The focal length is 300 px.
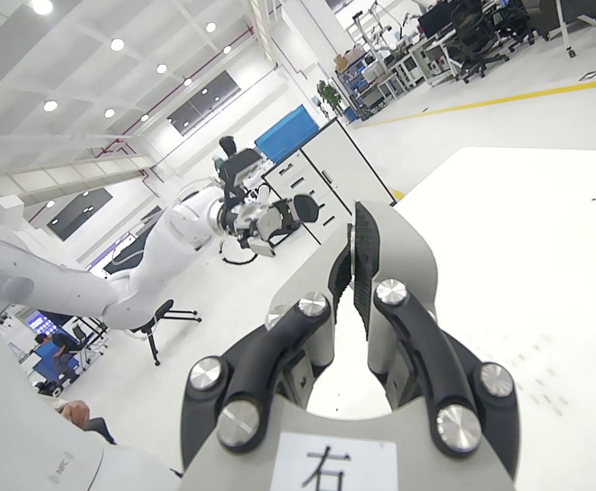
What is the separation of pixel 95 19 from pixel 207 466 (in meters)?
5.386

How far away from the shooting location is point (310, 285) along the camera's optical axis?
105mm

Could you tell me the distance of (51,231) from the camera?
6504 mm

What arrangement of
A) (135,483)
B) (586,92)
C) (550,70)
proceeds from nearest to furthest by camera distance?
1. (135,483)
2. (586,92)
3. (550,70)

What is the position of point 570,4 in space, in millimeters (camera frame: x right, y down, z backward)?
(2704, -2416, -2343)

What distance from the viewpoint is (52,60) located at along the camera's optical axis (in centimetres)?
386.4

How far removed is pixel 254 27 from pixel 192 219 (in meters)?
7.290

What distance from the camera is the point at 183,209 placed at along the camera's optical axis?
57.8 cm

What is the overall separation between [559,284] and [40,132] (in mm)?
6783

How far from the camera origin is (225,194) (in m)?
0.521

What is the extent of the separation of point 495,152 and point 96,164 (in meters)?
7.640

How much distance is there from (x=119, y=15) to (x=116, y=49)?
2.009 ft

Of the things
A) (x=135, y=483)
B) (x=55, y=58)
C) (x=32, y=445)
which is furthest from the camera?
(x=55, y=58)

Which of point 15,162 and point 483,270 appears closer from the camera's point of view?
point 483,270

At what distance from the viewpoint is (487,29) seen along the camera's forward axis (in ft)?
13.011

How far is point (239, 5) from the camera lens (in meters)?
5.547

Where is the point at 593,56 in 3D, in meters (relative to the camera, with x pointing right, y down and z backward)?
(2.518, -1.615, -2.026)

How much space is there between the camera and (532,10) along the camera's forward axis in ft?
10.266

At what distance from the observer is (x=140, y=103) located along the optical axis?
642.1cm

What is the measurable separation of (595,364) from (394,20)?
24.950 ft

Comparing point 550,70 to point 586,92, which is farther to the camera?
point 550,70

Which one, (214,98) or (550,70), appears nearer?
(550,70)

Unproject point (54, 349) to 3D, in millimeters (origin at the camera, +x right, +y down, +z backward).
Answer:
(-4193, 1802, -5513)
